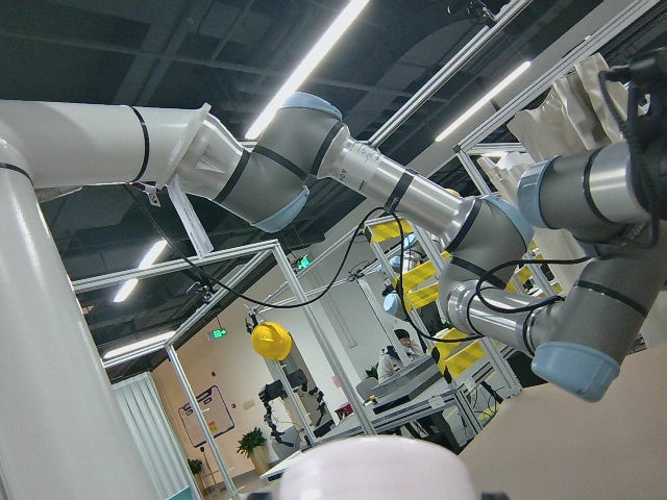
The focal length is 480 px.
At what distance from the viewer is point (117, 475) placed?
506mm

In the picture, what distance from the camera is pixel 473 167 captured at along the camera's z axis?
2.047 metres

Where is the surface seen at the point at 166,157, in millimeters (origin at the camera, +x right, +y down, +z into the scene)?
(-268, -144, 768)

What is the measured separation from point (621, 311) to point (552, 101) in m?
1.542

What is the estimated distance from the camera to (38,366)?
1.706 ft

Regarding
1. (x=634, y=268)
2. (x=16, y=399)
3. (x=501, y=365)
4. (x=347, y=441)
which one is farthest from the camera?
(x=501, y=365)

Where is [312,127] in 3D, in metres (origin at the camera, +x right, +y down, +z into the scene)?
(-0.040, -0.213, 0.849)

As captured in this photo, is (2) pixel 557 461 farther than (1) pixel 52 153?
Yes

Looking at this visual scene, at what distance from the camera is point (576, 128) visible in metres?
1.687

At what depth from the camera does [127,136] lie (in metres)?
0.721

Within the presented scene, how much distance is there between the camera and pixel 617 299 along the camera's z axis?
1.533ft

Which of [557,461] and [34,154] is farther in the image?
[557,461]

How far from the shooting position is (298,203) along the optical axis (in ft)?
2.918

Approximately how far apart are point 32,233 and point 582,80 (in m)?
1.719

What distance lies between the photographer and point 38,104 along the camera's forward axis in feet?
2.140

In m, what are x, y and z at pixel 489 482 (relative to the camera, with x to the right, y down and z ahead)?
(0.294, 0.447, 0.916)

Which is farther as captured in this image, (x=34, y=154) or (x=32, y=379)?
(x=34, y=154)

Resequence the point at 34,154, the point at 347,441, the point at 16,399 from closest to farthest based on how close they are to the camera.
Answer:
the point at 347,441 < the point at 16,399 < the point at 34,154

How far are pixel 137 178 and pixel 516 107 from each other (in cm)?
154.7

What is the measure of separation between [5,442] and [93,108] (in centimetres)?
45.7

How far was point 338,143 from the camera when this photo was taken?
0.857 m

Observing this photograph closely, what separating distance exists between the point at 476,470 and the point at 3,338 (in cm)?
90.7

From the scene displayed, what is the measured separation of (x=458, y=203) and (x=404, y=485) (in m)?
0.722
